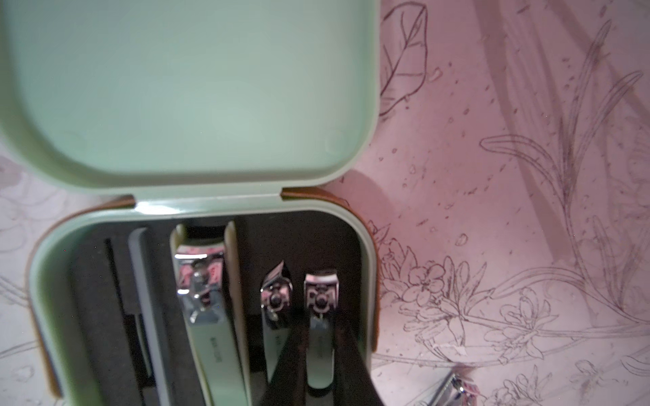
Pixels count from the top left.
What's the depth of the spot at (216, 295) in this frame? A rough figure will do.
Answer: Depth: 8 cm.
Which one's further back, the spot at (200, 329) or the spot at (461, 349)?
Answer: The spot at (461, 349), it's more distant.
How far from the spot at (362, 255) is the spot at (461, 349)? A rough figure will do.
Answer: Best guess: 9 cm.
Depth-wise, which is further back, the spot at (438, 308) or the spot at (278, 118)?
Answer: The spot at (438, 308) sits farther back.
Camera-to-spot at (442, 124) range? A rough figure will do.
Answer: It's roughly 10 cm from the lens.
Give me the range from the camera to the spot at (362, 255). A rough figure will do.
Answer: Depth: 9 cm.
